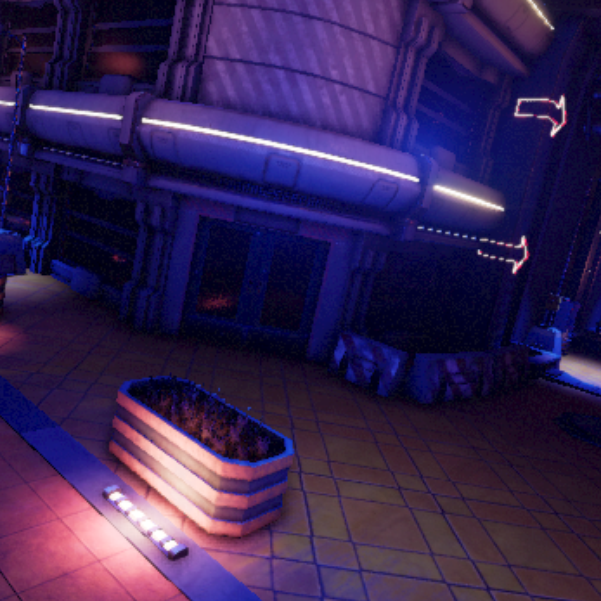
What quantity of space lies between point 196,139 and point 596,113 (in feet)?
46.9

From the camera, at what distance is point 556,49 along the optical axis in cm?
1436

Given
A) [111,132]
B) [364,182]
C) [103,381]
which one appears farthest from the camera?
[111,132]

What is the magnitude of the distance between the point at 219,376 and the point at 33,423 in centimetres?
364

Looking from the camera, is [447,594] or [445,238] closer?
[447,594]

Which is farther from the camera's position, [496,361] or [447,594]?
[496,361]

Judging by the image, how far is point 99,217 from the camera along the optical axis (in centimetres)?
1370

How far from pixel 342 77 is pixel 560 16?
7.50 meters

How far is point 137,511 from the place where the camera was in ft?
18.0

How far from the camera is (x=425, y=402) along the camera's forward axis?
10.9 metres

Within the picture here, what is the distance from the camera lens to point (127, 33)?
1292 centimetres

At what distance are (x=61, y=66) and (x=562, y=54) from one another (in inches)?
501

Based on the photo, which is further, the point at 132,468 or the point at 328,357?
the point at 328,357

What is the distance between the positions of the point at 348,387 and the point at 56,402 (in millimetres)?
5508

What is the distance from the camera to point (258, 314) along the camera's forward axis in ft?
39.5

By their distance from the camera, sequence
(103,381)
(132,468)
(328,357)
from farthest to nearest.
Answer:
(328,357) → (103,381) → (132,468)

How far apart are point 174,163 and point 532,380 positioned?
35.1ft

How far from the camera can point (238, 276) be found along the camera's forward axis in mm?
11866

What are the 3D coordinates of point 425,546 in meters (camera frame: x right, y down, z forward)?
(1.35, 2.68, 6.15)

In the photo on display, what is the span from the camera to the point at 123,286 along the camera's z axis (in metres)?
12.0

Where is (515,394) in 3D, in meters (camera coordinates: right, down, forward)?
(5.00, 2.17, 13.15)

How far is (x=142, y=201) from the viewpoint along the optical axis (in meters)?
11.8

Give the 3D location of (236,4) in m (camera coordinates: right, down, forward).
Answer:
(-1.24, -5.67, 10.46)
